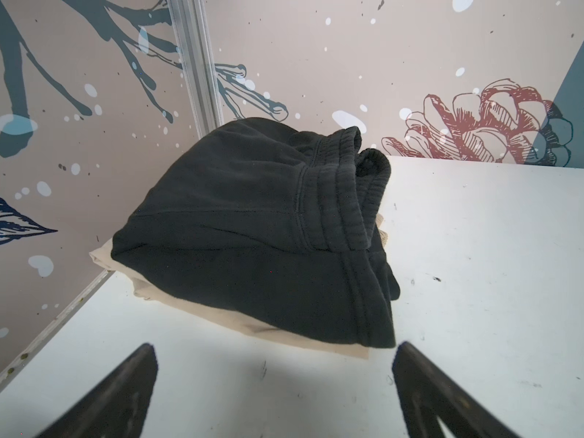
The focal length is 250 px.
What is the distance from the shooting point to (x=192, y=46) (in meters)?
0.402

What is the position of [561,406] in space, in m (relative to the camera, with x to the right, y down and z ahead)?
(0.171, 0.111, 0.174)

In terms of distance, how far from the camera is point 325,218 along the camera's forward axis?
0.184m

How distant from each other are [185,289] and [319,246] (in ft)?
0.365

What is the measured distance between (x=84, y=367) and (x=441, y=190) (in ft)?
1.443

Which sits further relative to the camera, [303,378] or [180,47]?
[180,47]

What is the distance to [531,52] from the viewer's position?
0.357 m

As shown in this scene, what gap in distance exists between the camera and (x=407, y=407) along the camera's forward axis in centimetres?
9.0

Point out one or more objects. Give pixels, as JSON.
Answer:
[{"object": "beige shorts", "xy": [190, 307]}]

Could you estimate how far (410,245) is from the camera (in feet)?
0.928

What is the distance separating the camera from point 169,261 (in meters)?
0.200

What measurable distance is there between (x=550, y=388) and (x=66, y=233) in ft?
1.479

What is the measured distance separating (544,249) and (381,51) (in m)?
0.317

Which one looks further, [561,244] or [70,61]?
[561,244]

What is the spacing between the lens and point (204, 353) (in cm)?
19.4

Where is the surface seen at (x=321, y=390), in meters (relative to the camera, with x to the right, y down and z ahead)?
(0.020, 0.112, 0.177)

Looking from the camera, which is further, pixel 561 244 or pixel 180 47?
pixel 180 47

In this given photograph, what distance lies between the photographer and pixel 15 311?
22.7 centimetres
